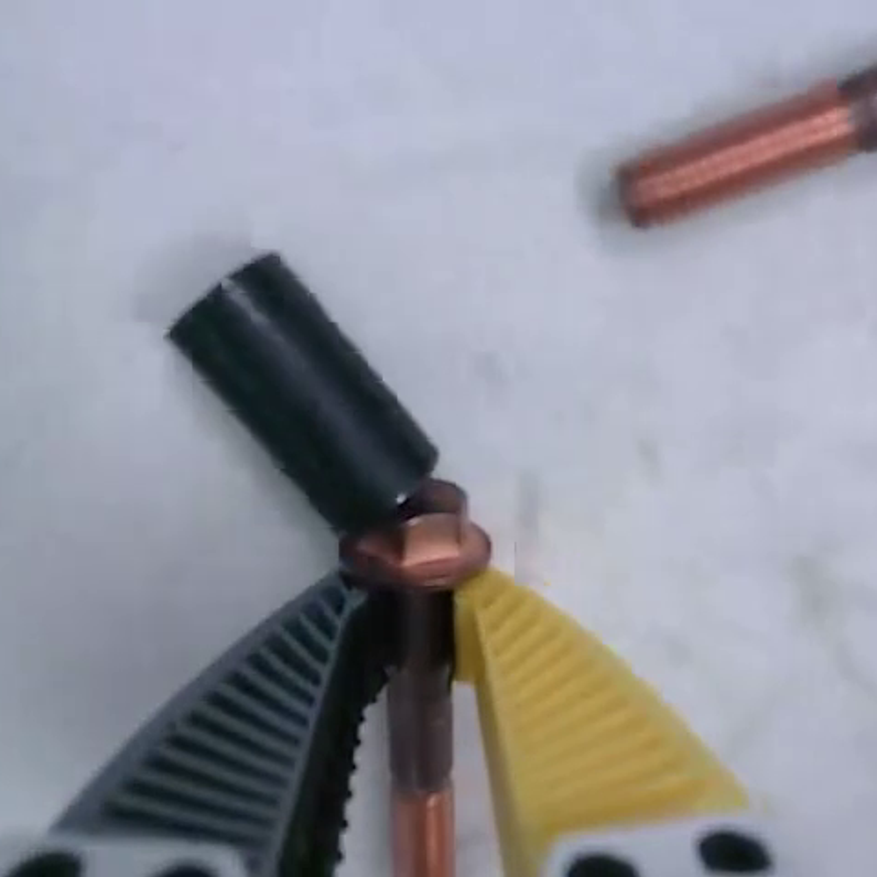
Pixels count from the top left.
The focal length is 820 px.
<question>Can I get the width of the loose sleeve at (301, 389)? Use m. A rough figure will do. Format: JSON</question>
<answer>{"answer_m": 0.02}</answer>
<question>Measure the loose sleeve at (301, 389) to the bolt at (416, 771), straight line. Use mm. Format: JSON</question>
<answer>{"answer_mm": 59}</answer>
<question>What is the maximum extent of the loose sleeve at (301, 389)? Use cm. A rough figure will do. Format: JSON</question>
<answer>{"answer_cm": 4}</answer>
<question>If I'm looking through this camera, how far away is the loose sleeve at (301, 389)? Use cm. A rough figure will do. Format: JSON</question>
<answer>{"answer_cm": 11}</answer>
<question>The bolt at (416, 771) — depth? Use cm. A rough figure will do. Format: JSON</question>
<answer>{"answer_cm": 12}</answer>
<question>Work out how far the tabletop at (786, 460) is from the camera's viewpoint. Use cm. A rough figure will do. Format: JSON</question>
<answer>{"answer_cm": 12}</answer>
